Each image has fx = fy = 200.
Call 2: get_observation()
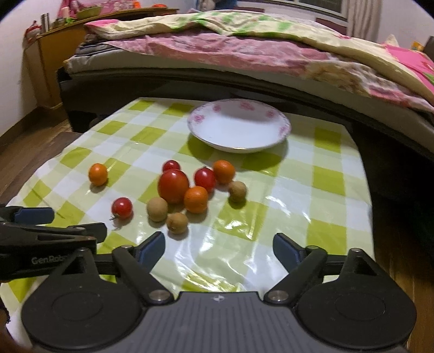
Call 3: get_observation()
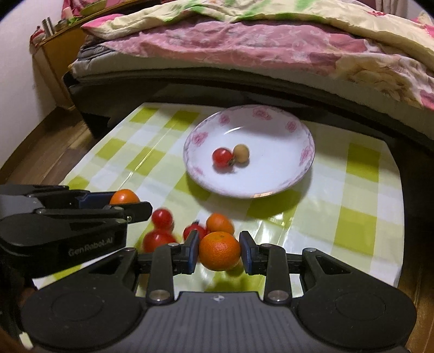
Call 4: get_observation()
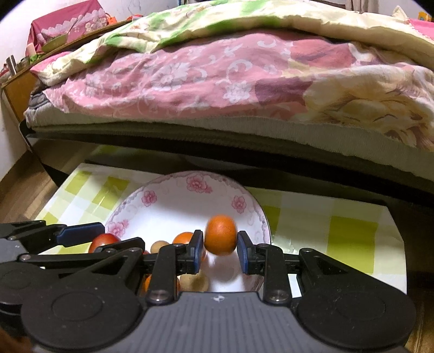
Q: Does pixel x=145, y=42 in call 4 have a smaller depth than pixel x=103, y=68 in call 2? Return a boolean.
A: true
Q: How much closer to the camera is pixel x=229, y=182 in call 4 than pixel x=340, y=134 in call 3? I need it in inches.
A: 2.2 in
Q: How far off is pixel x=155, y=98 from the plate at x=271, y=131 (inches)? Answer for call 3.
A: about 12.0 in
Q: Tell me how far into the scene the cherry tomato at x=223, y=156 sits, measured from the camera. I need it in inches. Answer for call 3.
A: about 10.7 in
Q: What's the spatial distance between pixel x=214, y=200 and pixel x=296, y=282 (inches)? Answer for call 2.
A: about 8.0 in
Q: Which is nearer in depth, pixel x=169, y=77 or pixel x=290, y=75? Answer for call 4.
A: pixel x=290, y=75
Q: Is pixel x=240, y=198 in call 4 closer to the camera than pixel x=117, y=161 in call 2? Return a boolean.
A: true
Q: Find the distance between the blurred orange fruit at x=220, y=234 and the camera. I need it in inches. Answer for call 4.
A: about 5.2 in
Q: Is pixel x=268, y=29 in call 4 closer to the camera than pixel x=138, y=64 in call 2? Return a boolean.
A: true
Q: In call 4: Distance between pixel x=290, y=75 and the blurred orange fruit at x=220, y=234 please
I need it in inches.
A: about 4.8 in
